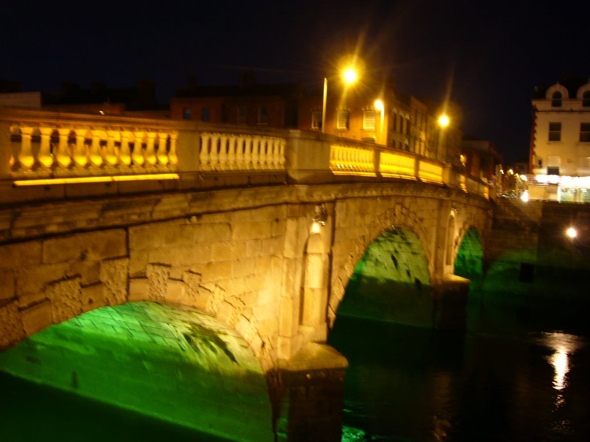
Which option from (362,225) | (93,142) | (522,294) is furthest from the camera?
(522,294)

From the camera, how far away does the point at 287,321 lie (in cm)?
910

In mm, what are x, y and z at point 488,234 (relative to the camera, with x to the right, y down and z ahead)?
(8913, 624, 27031)

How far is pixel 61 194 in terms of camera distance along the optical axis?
5270mm

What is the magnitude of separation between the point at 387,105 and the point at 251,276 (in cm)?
3002

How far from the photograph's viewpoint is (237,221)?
789 cm

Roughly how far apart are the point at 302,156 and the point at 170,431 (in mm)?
5925

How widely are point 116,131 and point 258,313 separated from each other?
12.1 ft

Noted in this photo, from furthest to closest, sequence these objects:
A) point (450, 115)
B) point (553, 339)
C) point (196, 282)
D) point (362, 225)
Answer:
1. point (450, 115)
2. point (553, 339)
3. point (362, 225)
4. point (196, 282)

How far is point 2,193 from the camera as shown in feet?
15.7

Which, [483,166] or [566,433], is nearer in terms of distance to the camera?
[566,433]

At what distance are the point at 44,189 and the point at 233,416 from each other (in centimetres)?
623

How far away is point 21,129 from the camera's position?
5.04 meters

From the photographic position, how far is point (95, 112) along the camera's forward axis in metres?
6.39

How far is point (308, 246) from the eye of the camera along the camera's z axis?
9.57 meters

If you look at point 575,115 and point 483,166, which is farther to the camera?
point 483,166

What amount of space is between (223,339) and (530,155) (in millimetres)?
36181

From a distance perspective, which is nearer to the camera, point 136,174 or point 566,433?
point 136,174

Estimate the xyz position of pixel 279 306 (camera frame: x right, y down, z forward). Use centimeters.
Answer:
(-25, 132, 908)

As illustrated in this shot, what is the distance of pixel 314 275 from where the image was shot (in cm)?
959

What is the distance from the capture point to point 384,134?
3631cm

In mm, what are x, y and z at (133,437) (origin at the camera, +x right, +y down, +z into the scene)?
(-3099, 4160, 11242)

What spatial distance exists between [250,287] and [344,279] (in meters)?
3.15
